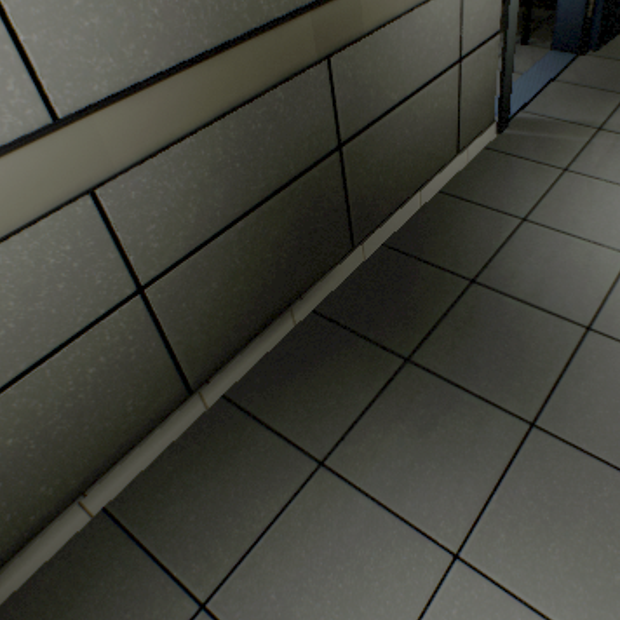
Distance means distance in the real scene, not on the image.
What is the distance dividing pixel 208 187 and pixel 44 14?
0.62m

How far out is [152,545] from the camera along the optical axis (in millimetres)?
1797

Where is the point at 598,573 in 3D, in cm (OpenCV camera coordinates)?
(79, 71, 149)

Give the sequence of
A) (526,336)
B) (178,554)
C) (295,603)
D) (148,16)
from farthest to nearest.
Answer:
(526,336)
(178,554)
(295,603)
(148,16)

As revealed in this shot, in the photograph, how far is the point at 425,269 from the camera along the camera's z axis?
241 centimetres

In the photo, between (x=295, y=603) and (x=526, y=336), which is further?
(x=526, y=336)

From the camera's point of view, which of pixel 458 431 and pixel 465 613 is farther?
pixel 458 431

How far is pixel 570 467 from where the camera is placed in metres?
1.70

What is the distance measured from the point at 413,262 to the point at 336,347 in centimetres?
57

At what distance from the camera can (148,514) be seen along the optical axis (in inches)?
73.5

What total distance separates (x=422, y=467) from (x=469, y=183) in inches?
63.3

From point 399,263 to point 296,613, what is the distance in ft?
4.63

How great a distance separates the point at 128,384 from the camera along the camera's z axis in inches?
70.8

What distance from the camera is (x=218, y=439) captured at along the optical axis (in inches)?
79.0

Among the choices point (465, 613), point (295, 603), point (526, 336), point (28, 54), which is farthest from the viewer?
point (526, 336)

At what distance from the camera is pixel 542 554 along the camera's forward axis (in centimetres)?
155

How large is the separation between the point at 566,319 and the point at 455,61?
1301 millimetres

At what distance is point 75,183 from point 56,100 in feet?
0.61

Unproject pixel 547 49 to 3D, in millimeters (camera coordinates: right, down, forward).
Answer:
(1778, -1943, 3804)

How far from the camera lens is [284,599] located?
1618 mm

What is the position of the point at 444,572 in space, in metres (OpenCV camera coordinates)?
(0.38, 0.72, 1.58)

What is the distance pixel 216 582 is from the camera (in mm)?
1686

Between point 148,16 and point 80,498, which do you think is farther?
point 80,498
